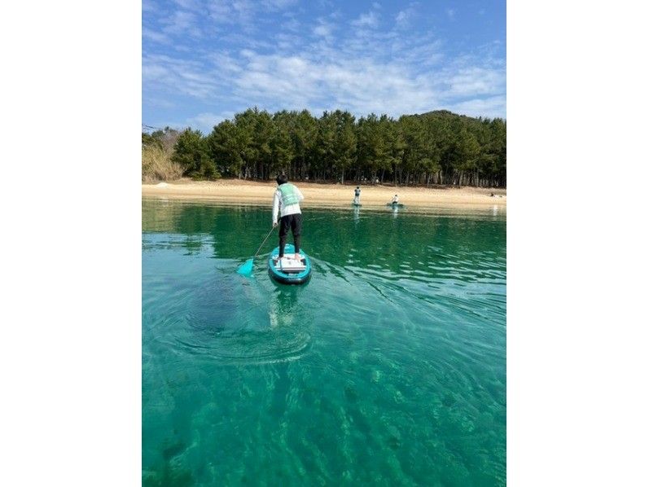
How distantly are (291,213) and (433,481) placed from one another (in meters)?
6.91

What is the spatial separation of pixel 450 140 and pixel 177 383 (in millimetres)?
71494

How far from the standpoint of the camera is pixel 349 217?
26.5m

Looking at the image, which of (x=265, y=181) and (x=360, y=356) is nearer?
(x=360, y=356)

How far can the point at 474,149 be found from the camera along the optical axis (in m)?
66.5

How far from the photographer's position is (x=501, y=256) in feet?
47.1

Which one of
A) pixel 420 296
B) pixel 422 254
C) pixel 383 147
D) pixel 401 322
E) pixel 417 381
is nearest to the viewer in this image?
pixel 417 381

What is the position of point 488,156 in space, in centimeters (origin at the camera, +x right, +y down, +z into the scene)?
(2980, -1572, 6734)

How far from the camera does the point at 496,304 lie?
8.37 metres

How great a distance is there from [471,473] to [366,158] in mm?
61315

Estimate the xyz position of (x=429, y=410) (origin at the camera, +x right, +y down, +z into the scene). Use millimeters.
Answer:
(1263, 2002, 4470)

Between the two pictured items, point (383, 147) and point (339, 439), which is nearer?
point (339, 439)

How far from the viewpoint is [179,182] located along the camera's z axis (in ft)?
196

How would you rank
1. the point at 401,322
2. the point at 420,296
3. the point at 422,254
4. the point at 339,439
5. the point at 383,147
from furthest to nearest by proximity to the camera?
the point at 383,147, the point at 422,254, the point at 420,296, the point at 401,322, the point at 339,439

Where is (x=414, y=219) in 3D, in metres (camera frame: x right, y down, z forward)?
(6.57, -1.77, 27.27)

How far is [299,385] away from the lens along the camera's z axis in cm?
479

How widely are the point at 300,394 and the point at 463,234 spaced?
17559mm

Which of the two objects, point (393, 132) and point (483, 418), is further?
point (393, 132)

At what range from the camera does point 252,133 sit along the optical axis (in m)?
62.9

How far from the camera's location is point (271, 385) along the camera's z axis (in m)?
4.74

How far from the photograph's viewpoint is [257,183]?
62.7m

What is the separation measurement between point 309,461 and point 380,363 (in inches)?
83.0

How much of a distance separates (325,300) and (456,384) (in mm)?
3552
